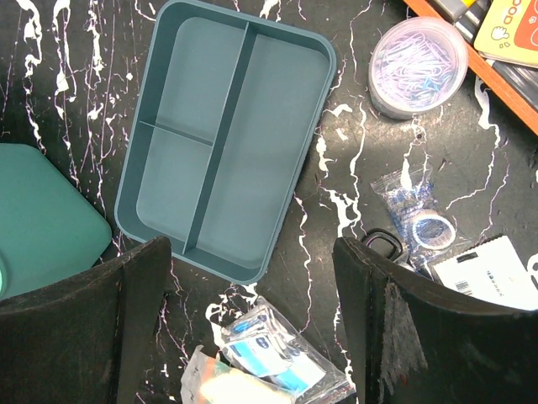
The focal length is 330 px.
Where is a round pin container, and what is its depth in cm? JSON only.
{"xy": [417, 71], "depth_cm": 21.2}
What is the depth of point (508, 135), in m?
0.251
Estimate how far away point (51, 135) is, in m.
0.350
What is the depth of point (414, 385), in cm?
7.5
